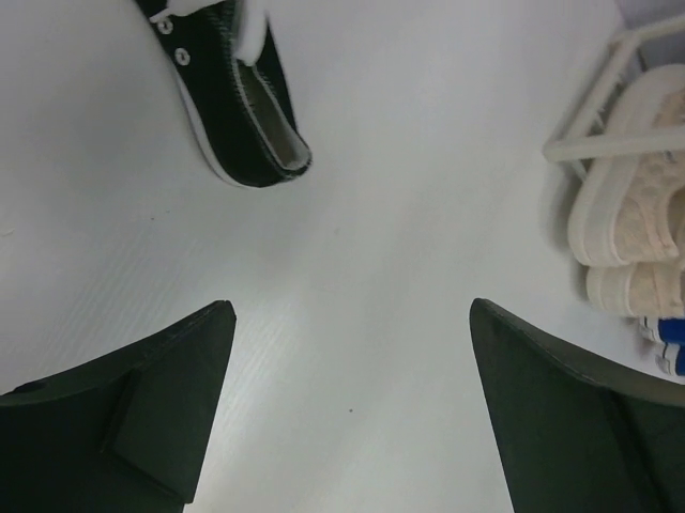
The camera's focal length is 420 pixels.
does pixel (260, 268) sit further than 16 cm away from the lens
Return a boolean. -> True
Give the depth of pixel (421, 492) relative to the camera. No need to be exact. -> About 42 cm
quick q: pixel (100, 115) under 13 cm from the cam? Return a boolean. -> False
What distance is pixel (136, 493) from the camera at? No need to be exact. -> About 8 cm
